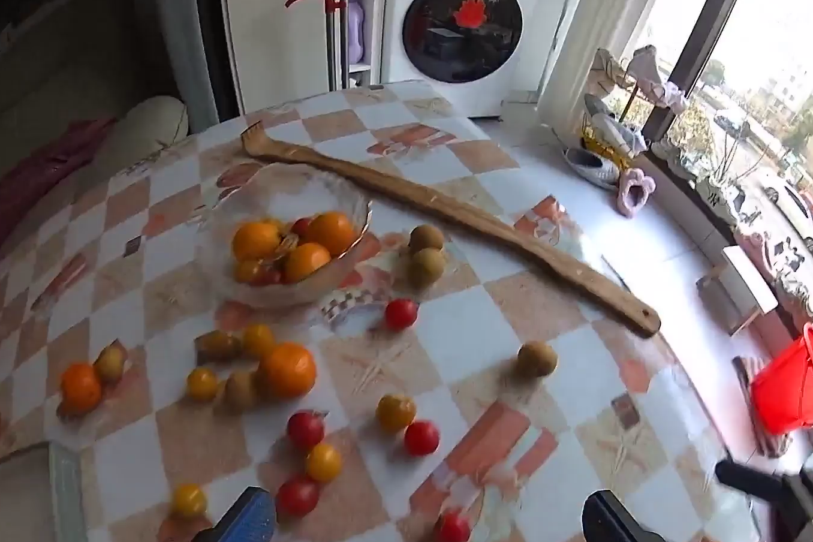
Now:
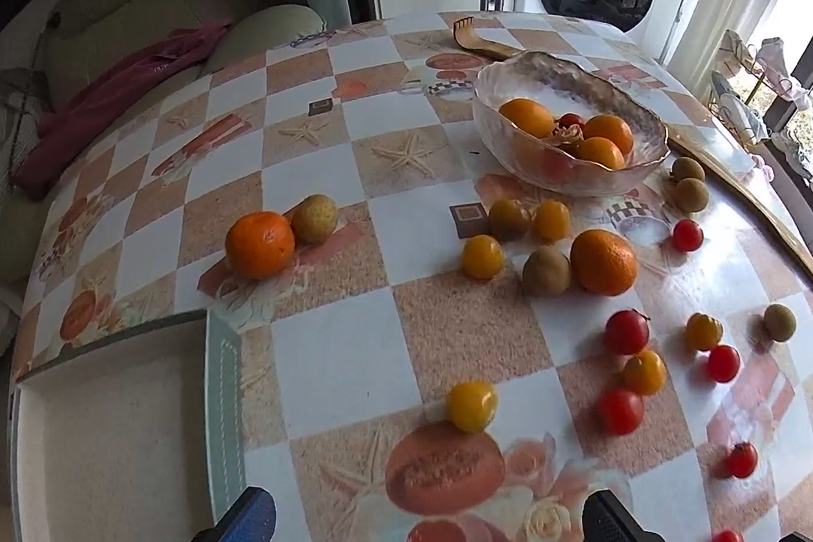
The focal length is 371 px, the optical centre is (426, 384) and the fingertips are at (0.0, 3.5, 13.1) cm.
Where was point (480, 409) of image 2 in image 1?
[189, 503]
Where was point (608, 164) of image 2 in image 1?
[291, 278]
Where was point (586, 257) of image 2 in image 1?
[260, 375]
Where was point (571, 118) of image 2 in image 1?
[299, 224]
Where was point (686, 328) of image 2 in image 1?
[377, 412]
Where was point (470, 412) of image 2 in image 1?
[184, 506]
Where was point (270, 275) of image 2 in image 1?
[91, 408]
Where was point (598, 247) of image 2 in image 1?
[265, 365]
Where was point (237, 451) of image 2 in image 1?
[83, 532]
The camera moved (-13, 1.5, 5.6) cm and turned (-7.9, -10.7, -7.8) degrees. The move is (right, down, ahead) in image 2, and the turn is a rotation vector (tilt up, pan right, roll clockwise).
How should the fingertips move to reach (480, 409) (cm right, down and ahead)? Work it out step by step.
Same point in image 1: (189, 503)
Lens distortion: too large to triangulate
Estimated depth ≈ 15.0 cm
Right of the camera = (x - centre x) · depth / focal length = (480 - 426) · 15.0 / 371 = 2.2 cm
Down from the camera = (y - centre y) · depth / focal length = (409 - 384) · 15.0 / 371 = 1.0 cm
From the fingertips = (right, down, depth) - fingertips = (2.2, 1.0, 15.0) - (0.0, 3.5, 13.1) = (2.2, -2.5, 1.9) cm
Is that point where the fingertips would close? no
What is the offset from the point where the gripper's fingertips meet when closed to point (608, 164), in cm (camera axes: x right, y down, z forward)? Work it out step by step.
Same point in image 1: (291, 278)
Lens distortion: too large to triangulate
Estimated depth ≈ 16.7 cm
Right of the camera ≈ 10.5 cm
Down from the camera ≈ -12.7 cm
From the fingertips = (right, down, depth) - fingertips = (10.5, -12.7, 16.7) - (0.0, 3.5, 13.1) = (10.5, -16.2, 3.6) cm
Is that point where the fingertips would close? no
